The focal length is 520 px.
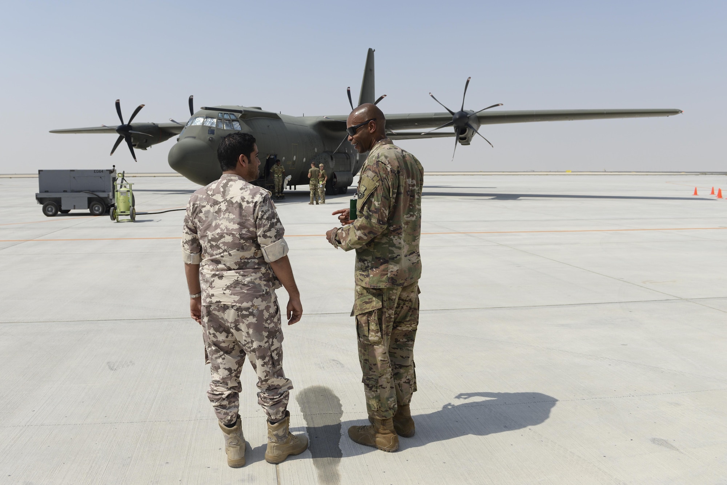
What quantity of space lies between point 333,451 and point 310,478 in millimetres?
288

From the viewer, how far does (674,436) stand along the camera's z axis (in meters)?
3.21

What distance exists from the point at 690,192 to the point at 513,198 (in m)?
12.9

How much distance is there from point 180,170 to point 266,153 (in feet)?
11.0

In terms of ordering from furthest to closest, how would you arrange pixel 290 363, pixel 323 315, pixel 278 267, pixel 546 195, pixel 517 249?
pixel 546 195 → pixel 517 249 → pixel 323 315 → pixel 290 363 → pixel 278 267

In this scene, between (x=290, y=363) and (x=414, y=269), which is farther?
(x=290, y=363)

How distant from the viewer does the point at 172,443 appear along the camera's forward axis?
3.14 metres

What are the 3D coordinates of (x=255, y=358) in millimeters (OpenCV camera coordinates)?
(-599, 640, 2900)

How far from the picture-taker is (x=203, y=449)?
3090 mm

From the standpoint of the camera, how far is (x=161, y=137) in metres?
28.1

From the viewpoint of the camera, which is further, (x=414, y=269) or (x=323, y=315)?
(x=323, y=315)

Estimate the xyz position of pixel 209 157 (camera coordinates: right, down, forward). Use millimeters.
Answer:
(-5317, -2944, 18047)

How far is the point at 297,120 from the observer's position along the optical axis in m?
23.5

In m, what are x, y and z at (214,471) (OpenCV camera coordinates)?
(-0.82, 1.26, 2.88)

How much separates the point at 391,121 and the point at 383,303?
22.6 metres

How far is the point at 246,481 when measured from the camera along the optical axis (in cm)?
280

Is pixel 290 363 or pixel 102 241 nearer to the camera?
pixel 290 363

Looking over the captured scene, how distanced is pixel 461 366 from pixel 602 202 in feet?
62.9

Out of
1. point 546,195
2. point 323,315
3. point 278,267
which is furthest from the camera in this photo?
point 546,195

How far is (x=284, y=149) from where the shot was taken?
21250 millimetres

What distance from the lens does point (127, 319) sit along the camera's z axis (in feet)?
18.2

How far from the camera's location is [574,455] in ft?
9.91

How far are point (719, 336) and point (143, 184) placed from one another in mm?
43683
